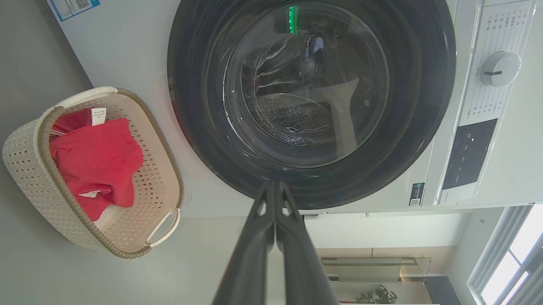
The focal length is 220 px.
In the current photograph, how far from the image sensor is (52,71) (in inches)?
14.22

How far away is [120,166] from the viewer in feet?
1.222

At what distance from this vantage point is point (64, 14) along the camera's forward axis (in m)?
0.323

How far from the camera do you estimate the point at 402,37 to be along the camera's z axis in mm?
296

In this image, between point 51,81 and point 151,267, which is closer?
point 51,81

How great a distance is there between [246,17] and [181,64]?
117mm

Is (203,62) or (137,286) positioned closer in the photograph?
(203,62)

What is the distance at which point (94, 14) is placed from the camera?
0.322 metres

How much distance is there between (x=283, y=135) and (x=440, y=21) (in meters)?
0.278

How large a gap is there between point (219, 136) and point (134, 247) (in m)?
0.275

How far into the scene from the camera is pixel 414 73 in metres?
0.309

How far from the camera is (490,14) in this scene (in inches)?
11.13

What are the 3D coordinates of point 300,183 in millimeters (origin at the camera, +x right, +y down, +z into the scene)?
(58, 62, 430)

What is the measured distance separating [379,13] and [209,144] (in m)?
0.330

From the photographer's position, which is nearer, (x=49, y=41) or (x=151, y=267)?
(x=49, y=41)

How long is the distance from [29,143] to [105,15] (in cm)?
21.3

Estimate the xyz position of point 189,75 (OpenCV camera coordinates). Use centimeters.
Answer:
(-12.9, -12.1, 34.7)

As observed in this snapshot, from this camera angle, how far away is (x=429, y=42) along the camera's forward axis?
11.02 inches

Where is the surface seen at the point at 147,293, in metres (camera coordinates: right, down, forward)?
(-0.337, 0.386, 0.561)

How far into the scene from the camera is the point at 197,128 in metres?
0.389

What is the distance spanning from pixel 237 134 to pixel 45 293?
17.11 inches
